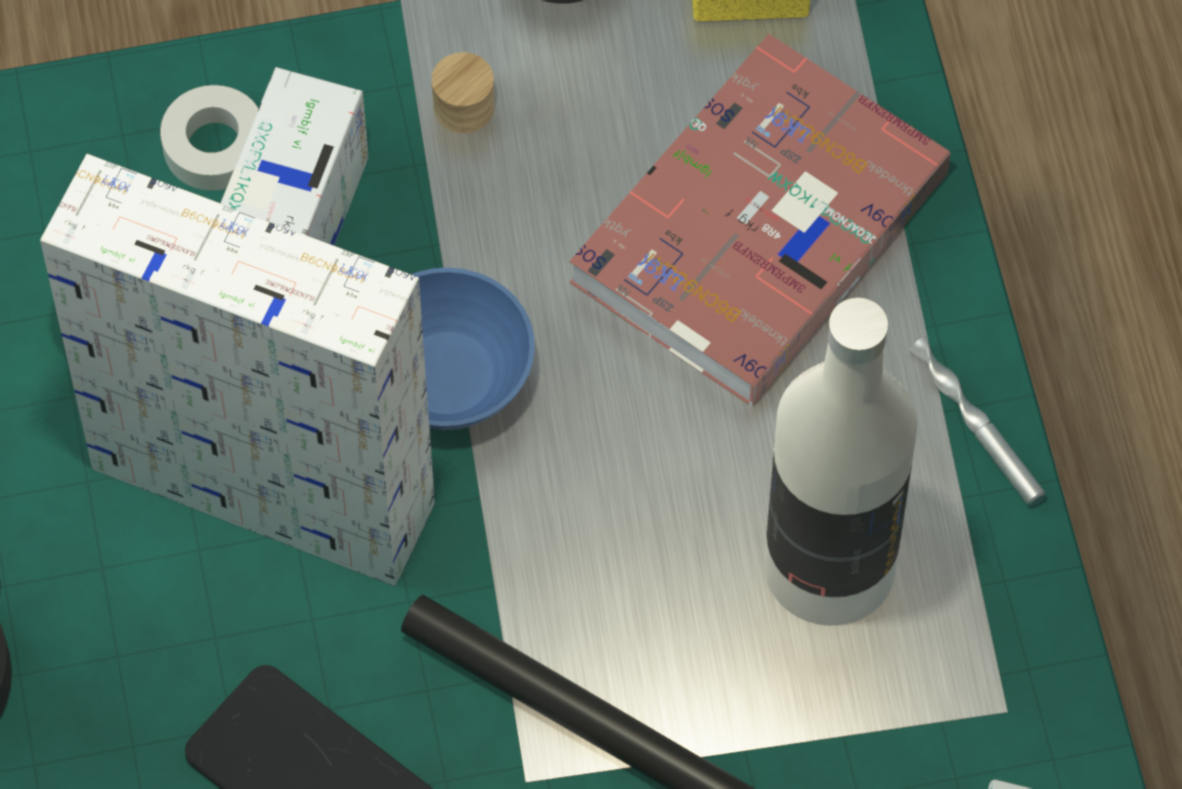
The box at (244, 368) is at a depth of 2.38 metres.
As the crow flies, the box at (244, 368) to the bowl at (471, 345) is 0.27 metres.
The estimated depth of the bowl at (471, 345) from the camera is 2.63 metres.
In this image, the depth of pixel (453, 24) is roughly 2.73 metres.
